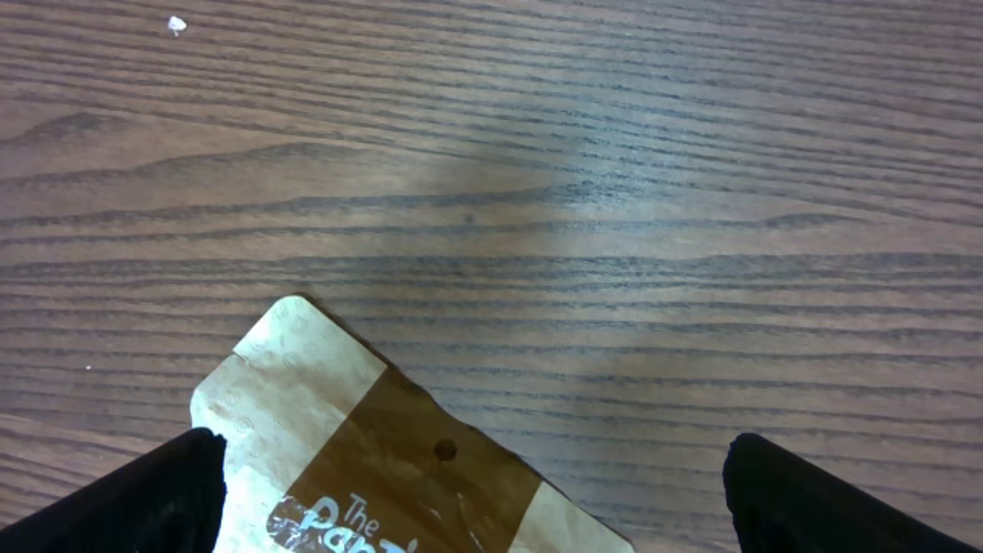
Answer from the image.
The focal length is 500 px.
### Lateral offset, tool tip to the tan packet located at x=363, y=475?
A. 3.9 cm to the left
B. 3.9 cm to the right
A

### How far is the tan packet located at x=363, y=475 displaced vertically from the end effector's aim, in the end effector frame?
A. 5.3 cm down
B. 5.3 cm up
A

